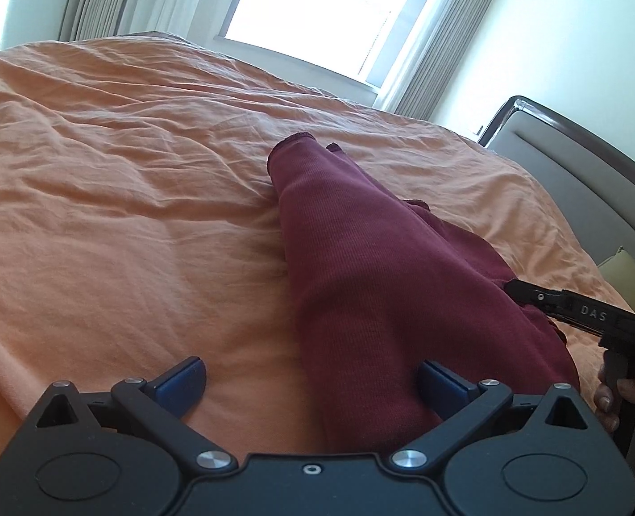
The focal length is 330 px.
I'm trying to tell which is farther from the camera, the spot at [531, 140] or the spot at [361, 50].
the spot at [361, 50]
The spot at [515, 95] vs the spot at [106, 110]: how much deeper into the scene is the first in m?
1.28 m
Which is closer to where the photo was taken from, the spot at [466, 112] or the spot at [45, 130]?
the spot at [45, 130]
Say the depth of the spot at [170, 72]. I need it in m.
0.48 m
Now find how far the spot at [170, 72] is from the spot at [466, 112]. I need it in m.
2.44 m
